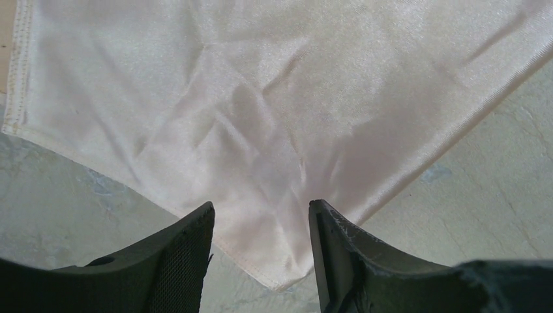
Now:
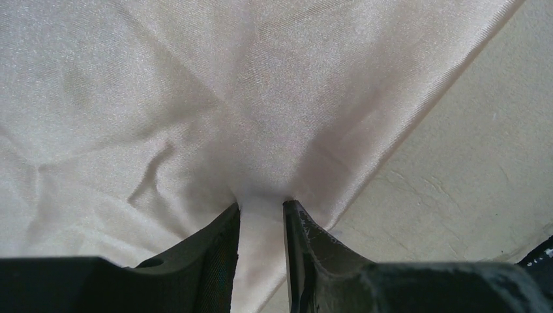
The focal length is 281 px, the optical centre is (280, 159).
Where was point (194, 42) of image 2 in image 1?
out of view
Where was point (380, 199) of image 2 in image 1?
[501, 140]
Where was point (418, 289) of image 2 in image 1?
on the gripper
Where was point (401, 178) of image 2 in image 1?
[529, 118]
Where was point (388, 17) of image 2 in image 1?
out of view
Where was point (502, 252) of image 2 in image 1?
out of view
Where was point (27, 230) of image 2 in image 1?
[183, 105]
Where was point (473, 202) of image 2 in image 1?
out of view
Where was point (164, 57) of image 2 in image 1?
out of view
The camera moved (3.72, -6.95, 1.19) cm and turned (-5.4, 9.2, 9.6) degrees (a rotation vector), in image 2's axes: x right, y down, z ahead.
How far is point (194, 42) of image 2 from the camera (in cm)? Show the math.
In image 1: out of view, so can't triangulate
Estimated depth ~ 10.4 cm
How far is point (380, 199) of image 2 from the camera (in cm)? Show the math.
In image 1: (501, 140)
Lens distortion: small
Corrected for the turn = (501, 140) rotated by (5.4, -9.2, -9.6) degrees = (431, 86)
Shift in y = 86 - 199 = -113 px
Pixels from centre = 86 - 159 = -73 px
Depth = (focal length * move down - pixels from centre * move ahead) / shift = (281 * (-6.95) - (-73) * 1.19) / (-113) = (-1952.95 - (-86.87)) / (-113) = -1866.08 / (-113) = 16.5 cm
